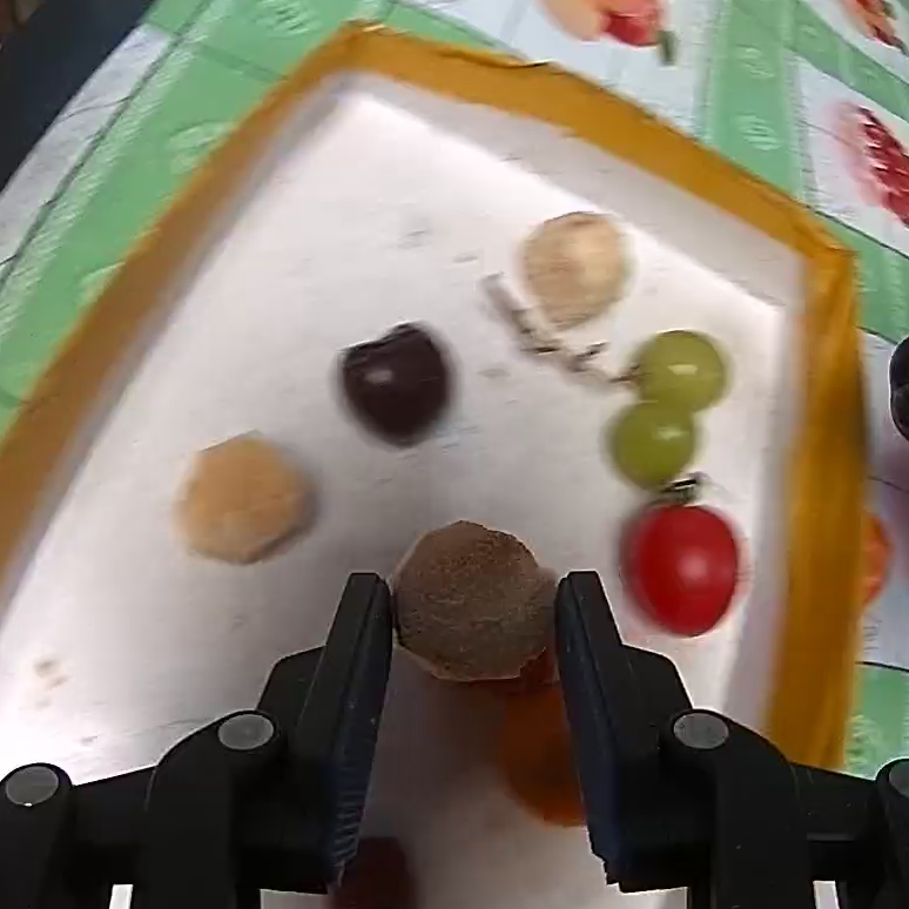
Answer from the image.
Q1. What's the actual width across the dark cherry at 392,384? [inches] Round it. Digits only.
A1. 1

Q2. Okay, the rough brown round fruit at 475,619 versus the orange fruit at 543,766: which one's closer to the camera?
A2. rough brown round fruit

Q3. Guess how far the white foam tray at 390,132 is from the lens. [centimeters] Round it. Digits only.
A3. 23

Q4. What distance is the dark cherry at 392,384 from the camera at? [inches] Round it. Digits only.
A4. 7

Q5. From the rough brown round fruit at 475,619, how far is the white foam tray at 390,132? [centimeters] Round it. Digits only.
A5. 17

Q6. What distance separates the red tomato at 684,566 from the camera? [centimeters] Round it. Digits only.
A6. 17

